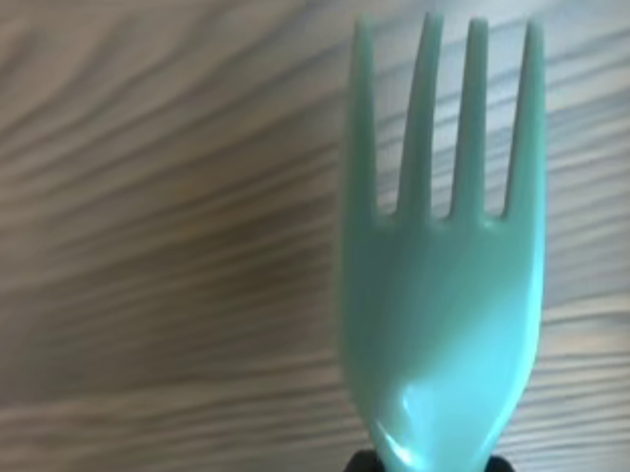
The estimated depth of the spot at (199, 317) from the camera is 237 mm.
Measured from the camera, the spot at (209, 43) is 223 mm away.
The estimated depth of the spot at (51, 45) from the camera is 227 mm.
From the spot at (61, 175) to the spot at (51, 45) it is 41 mm.
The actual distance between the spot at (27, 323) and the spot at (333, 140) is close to 121 mm.
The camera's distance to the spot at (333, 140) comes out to 224 mm.
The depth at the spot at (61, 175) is 234 mm.
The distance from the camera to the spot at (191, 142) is 228 mm.
